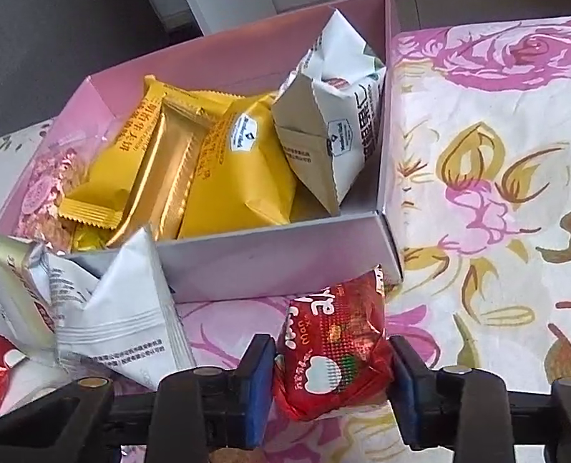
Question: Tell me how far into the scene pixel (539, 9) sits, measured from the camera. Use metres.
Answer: 0.875

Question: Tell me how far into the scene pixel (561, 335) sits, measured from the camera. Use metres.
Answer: 0.184

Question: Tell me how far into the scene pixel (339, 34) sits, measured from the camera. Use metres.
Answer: 0.248

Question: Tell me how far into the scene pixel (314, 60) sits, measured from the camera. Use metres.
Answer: 0.252

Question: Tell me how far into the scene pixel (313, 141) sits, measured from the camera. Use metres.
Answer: 0.235

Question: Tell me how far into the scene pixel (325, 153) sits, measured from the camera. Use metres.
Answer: 0.233

